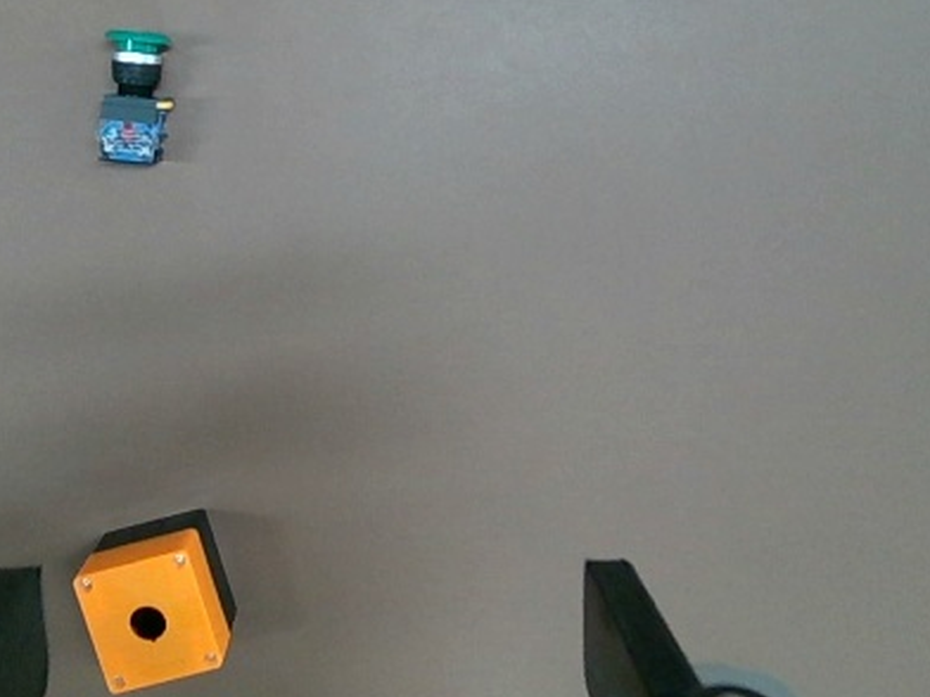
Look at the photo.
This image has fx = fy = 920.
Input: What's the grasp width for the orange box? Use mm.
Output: Something like 84 millimeters.
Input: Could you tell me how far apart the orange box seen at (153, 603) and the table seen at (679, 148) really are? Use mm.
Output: Looks like 426 millimeters.
